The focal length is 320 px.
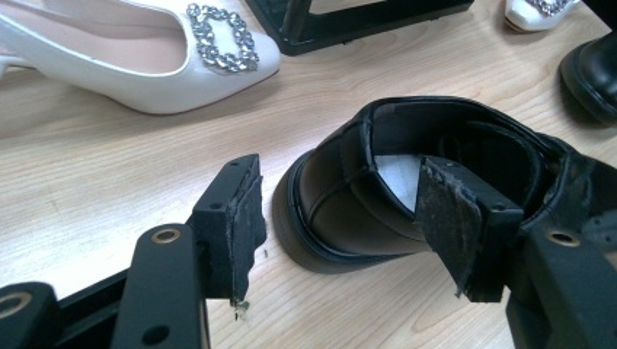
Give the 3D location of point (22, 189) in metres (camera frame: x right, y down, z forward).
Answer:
(-0.161, 0.009, 0.176)

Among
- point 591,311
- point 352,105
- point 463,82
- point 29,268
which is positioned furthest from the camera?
point 463,82

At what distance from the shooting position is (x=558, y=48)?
15.84 inches

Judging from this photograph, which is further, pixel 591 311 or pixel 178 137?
pixel 178 137

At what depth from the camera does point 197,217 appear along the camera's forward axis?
0.072 metres

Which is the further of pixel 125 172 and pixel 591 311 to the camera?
pixel 125 172

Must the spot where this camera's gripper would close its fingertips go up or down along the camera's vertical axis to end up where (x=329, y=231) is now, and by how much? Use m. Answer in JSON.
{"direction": "down", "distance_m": 0.028}

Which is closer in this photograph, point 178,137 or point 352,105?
point 178,137

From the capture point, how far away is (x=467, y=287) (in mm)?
78

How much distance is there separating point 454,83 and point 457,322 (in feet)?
0.732

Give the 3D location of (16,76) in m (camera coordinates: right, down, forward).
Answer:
(-0.188, -0.063, 0.202)

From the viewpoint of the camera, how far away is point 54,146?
0.190 m

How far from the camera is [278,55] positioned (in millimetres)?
231

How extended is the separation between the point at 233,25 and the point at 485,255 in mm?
210

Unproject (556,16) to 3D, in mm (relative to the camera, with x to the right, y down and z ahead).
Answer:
(295, -188, 373)

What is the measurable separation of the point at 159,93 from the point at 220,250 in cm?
15.4

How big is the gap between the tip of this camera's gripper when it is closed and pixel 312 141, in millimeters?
133

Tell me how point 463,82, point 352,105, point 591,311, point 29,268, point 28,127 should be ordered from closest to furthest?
1. point 591,311
2. point 29,268
3. point 28,127
4. point 352,105
5. point 463,82

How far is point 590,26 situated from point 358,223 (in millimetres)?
541

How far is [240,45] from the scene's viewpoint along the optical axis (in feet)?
0.693

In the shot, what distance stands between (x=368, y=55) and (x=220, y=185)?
0.845 feet

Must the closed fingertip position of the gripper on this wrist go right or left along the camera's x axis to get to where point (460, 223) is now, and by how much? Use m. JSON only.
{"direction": "right", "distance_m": 0.029}

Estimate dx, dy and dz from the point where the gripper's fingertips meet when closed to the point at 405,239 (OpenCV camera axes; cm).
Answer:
(3.3, 2.7, 2.7)

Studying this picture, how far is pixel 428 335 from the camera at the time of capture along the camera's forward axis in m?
0.203

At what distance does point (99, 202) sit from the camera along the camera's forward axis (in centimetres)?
18.4

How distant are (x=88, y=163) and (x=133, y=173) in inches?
1.04

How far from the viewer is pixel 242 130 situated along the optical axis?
230mm
